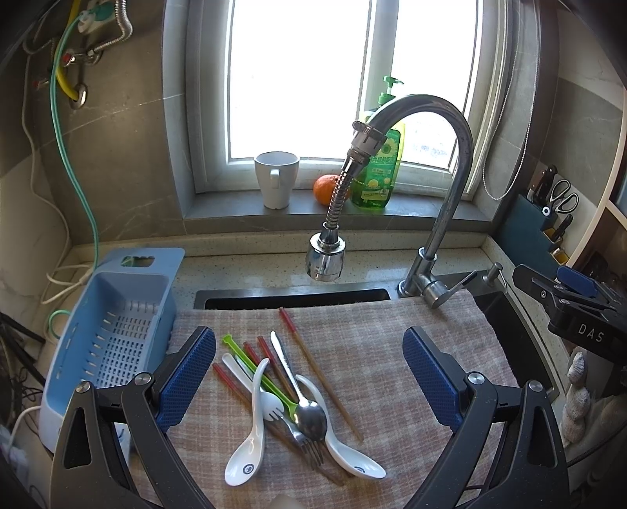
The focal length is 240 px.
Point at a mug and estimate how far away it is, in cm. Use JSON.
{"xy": [275, 168], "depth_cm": 39.2}
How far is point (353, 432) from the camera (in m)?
0.229
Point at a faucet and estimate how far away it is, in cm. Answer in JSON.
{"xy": [325, 253], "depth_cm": 28.3}
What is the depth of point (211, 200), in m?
0.485
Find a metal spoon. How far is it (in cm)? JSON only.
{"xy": [310, 417], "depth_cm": 22.8}
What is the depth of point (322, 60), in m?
0.376
